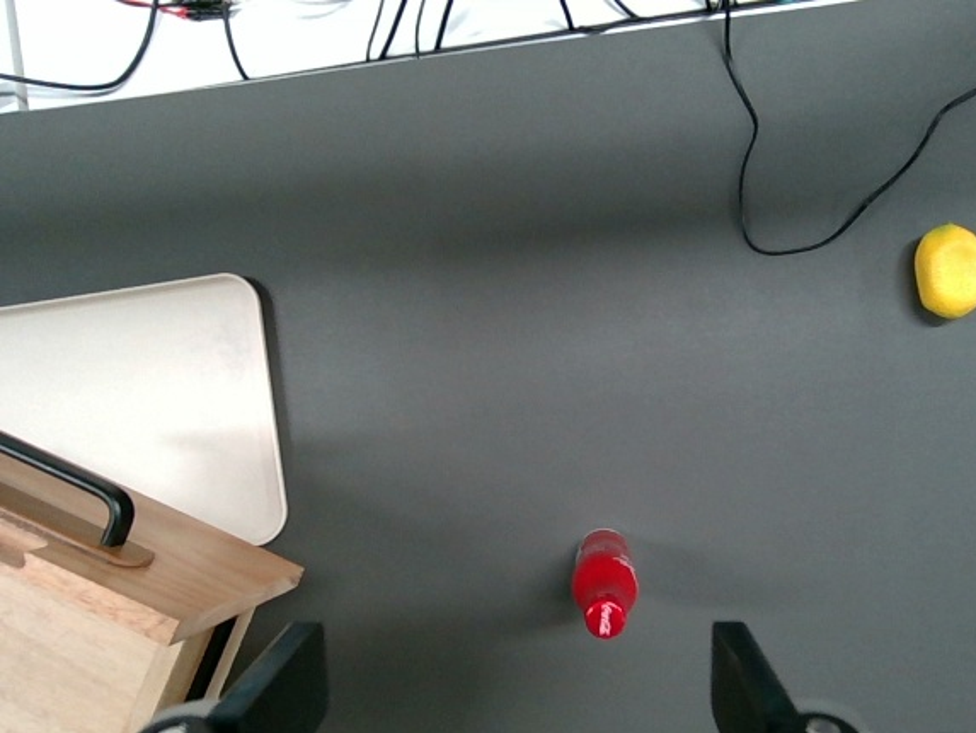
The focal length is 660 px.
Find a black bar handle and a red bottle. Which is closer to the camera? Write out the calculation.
Black bar handle: pixel (123, 512), depth ~ 38.1 cm
Red bottle: pixel (603, 580), depth ~ 48.7 cm
Depths: 38.1 < 48.7
Closer to the camera: black bar handle
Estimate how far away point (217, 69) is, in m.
0.650
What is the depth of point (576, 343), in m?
0.627
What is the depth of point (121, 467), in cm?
65.4
